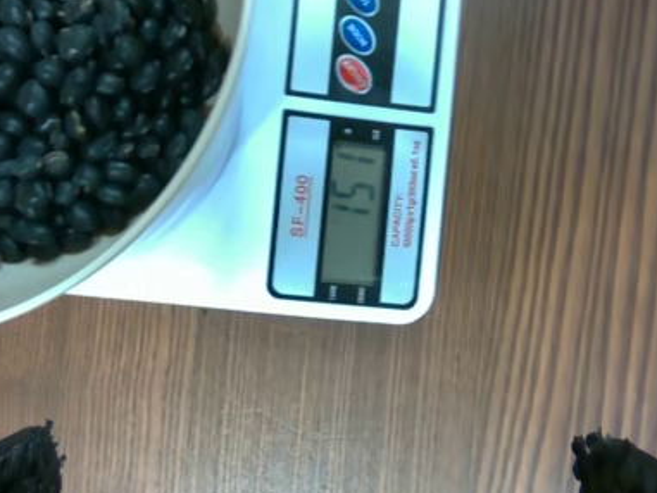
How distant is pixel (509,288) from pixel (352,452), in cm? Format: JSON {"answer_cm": 9.0}
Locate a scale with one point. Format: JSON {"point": [211, 262]}
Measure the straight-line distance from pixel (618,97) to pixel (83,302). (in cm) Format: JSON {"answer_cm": 22.6}
